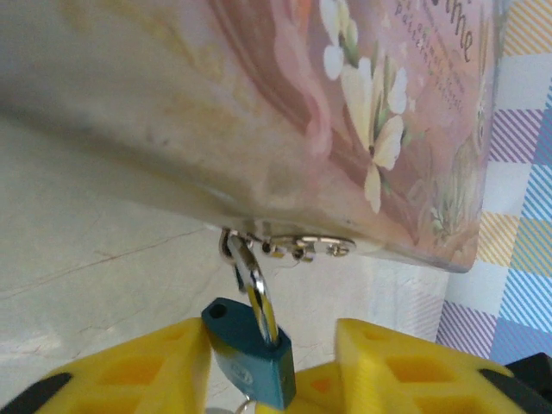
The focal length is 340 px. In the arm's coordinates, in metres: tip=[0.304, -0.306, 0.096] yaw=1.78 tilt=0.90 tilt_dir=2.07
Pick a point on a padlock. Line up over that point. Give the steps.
Padlock: at (251, 363)
Spot straight below the gripper: (134, 269)
Error right in the image ~ -0.010 m (as if seen from straight overhead; perspective puts the point's pixel right of the landing spot)
Error up in the image ~ -0.001 m
Image right, in the arm's axes = (cos(yaw), sin(yaw)) = (cos(1.78), sin(1.78)) = (-0.208, 0.978)
Image up, in the arm's axes = (-sin(yaw), cos(yaw)) = (-0.978, -0.208)
Move = error right * image right + error up * image up = -0.010 * (-0.208, 0.978) + (-0.001) * (-0.978, -0.208) = (0.003, -0.010) m
New position = tip + move = (0.304, -0.306) + (0.003, -0.010) = (0.307, -0.316) m
Distance to move = sqrt(0.003**2 + (-0.010)**2) = 0.010 m
Already lined up (within 0.02 m)? 0.010 < 0.02, so yes
